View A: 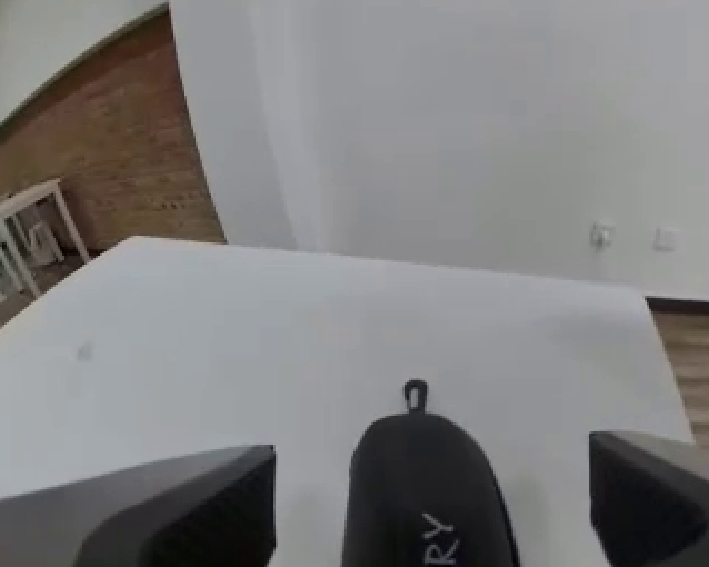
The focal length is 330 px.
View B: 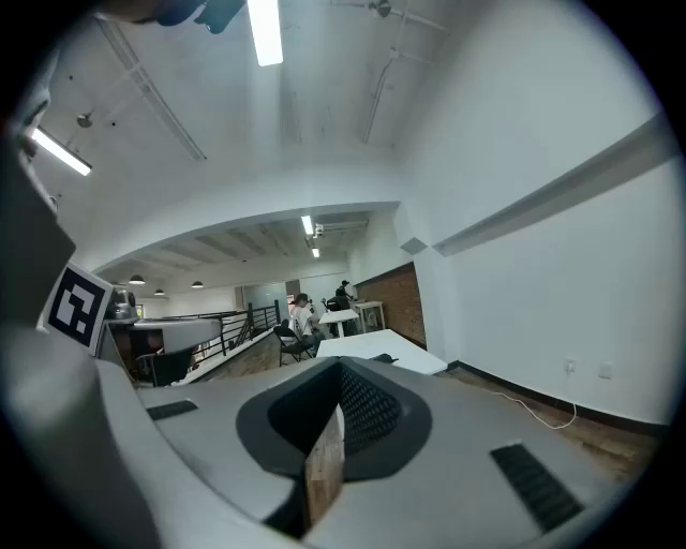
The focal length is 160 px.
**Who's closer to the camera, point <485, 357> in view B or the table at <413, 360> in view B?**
The table at <413, 360> in view B is in front.

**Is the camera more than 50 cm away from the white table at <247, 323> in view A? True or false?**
False

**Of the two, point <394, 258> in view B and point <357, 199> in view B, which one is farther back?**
That's point <394, 258> in view B.

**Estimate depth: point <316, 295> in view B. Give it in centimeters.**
478.9 cm or so.

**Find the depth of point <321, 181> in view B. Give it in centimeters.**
That's 157.4 cm.

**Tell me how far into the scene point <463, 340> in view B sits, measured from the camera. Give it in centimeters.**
Point <463, 340> in view B sits about 135.8 cm away.

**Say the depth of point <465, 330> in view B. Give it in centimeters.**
133.0 cm, roughly.

